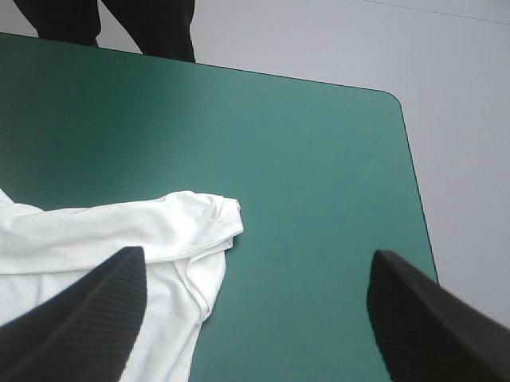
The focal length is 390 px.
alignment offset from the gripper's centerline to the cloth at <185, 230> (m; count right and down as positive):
[-0.09, 0.16]
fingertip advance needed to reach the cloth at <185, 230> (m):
0.32
